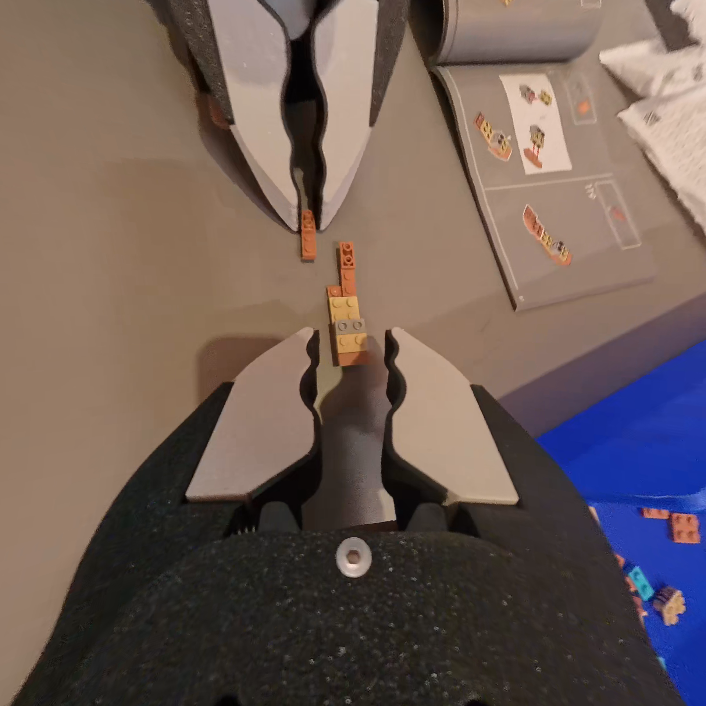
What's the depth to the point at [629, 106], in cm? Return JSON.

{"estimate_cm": 25}

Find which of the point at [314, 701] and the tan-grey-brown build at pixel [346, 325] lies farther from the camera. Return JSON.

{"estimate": "tan-grey-brown build at pixel [346, 325]"}

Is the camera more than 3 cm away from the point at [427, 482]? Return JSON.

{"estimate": true}

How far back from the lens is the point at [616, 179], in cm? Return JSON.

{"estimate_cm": 23}

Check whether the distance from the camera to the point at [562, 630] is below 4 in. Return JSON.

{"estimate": true}

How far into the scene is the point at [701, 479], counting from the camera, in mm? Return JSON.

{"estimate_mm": 78}

